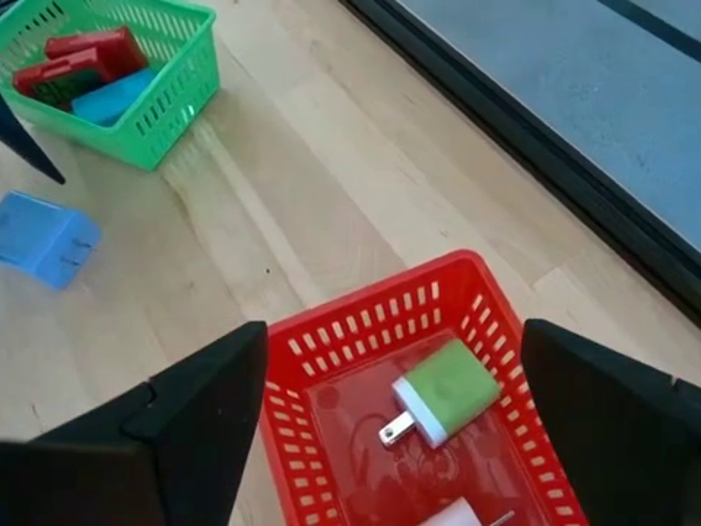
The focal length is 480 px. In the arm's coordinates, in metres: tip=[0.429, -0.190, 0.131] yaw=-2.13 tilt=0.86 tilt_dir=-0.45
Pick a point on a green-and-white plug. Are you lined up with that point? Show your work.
Green-and-white plug: at (444, 392)
Where the gripper would land, going straight down: (413, 432)
Offset right in the image ≈ 0.015 m
Offset up in the image ≈ 0.013 m
Image right, in the arm's axes = (cos(yaw), sin(yaw)) = (cos(-2.13), sin(-2.13)) = (-0.531, -0.848)
Image up, in the arm's axes = (-sin(yaw), cos(yaw)) = (0.848, -0.531)
Move = offset right · image right + offset up · image up = 0.015 · (-0.531, -0.848) + 0.013 · (0.848, -0.531) = (0.003, -0.020) m
Goal = tip + move = (0.429, -0.190) + (0.003, -0.020) = (0.432, -0.210) m
Distance to move = √(0.003² + (-0.020)²) = 0.02022 m
Lined up (within 0.02 m)? 0.02022 ≥ 0.02, so no
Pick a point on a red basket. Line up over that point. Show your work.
Red basket: at (355, 430)
Where the gripper would land, going straight down: (413, 432)
Offset right in the image ≈ -0.029 m
Offset up in the image ≈ 0.002 m
Image right, in the arm's axes = (cos(yaw), sin(yaw)) = (cos(-2.13), sin(-2.13)) = (-0.531, -0.848)
Image up, in the arm's axes = (-sin(yaw), cos(yaw)) = (0.848, -0.531)
Move = offset right · image right + offset up · image up = -0.029 · (-0.531, -0.848) + 0.002 · (0.848, -0.531) = (0.017, 0.024) m
Goal = tip + move = (0.429, -0.190) + (0.017, 0.024) = (0.446, -0.166) m
Distance to move = √(0.017² + 0.024²) = 0.029 m
Lined up before the move (within 0.02 m)? 0.029 ≥ 0.02, so no
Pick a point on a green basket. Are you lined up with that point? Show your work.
Green basket: at (108, 72)
Where the gripper would land, going straight down: (413, 432)
Offset right in the image ≈ -0.210 m
Offset up in the image ≈ 0.250 m
Image right, in the arm's axes = (cos(yaw), sin(yaw)) = (cos(-2.13), sin(-2.13)) = (-0.531, -0.848)
Image up, in the arm's axes = (-sin(yaw), cos(yaw)) = (0.848, -0.531)
Move = offset right · image right + offset up · image up = -0.210 · (-0.531, -0.848) + 0.250 · (0.848, -0.531) = (0.324, 0.045) m
Goal = tip + move = (0.429, -0.190) + (0.324, 0.045) = (0.753, -0.145) m
Distance to move = √(0.324² + 0.045²) = 0.327 m
Lined up (within 0.02 m)? 0.327 ≥ 0.02, so no
